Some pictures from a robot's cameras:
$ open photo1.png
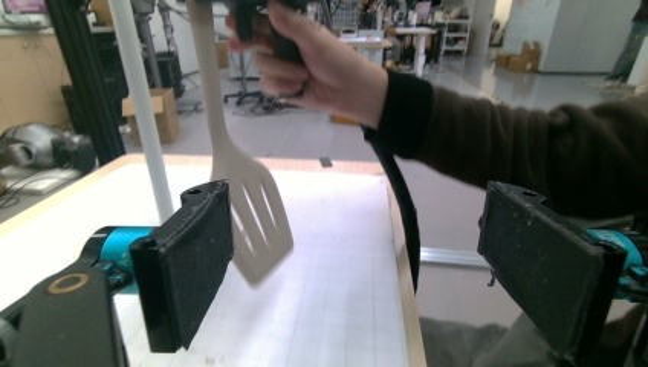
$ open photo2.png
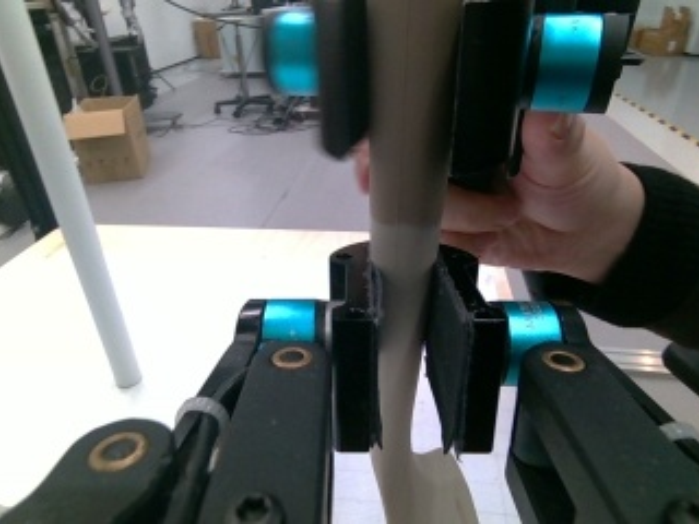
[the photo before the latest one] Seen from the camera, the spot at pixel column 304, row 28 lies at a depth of 27.3 cm.
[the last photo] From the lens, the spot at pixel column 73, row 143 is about 226.5 cm away.
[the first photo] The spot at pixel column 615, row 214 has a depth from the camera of 36.0 cm.
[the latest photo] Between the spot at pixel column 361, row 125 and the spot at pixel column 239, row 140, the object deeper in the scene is the spot at pixel column 239, row 140.
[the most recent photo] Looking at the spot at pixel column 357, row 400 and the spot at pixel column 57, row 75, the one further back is the spot at pixel column 57, row 75.
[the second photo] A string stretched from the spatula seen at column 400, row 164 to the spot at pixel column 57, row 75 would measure 376.0 cm.
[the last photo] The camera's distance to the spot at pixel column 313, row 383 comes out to 6.6 cm.
